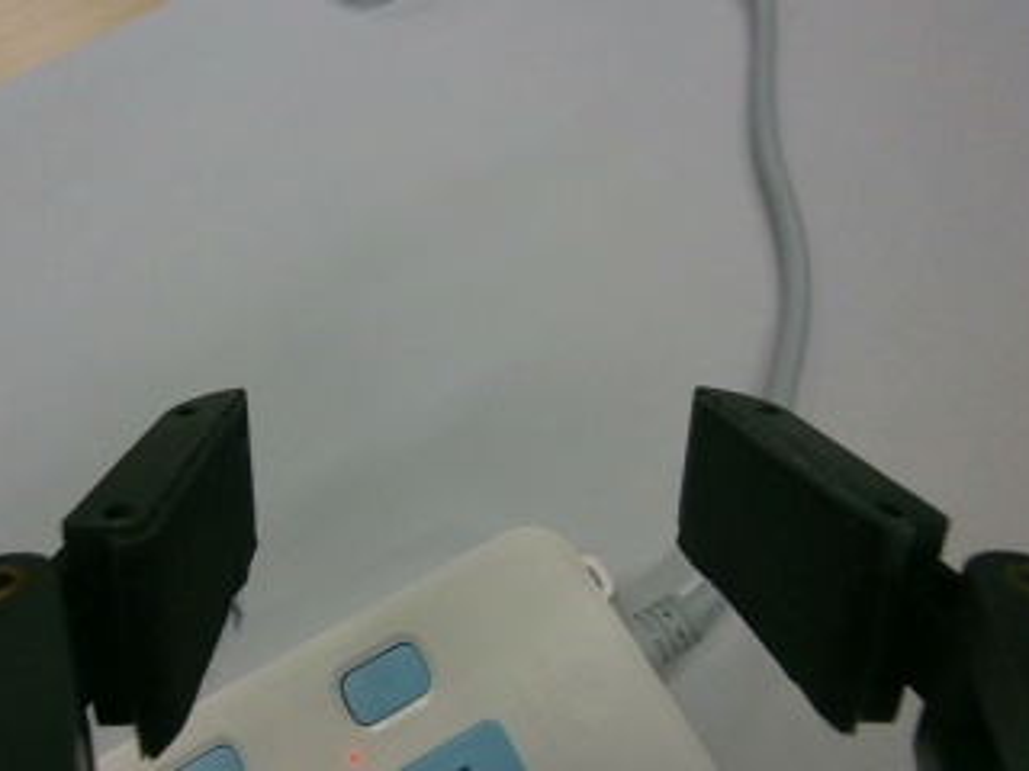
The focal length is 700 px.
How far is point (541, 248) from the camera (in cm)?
23.0
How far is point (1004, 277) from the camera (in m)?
0.217
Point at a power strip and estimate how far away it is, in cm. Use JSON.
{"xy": [483, 676], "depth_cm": 14.6}
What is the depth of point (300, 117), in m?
0.264
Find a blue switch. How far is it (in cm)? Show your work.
Location: (387, 682)
Opposite edges: (349, 704), (426, 662)
Apparent size = √((426 − 349)² + (704 − 662)²) = 88 px
Real size ≈ 1.8 cm
Depth = focal length × real size ÷ apparent size = 700 × 1.8 ÷ 88 = 14.3 cm
